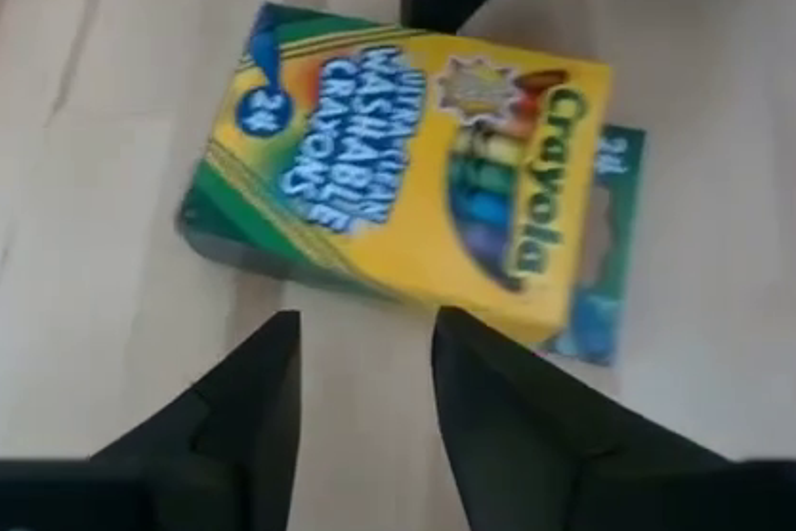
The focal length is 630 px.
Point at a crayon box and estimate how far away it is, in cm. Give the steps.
Position in the image: (409, 170)
Edge pixels: (212, 135), (586, 208)
Span in pixels = sqrt((586 - 212)^2 + (208 - 135)^2) = 381 px
Actual span: about 9.4 cm
Distance = focal length * actual span / span in pixels = 630 * 9.4 / 381 = 15.5 cm
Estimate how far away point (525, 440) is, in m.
0.069
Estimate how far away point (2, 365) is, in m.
0.180
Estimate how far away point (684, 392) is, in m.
0.155
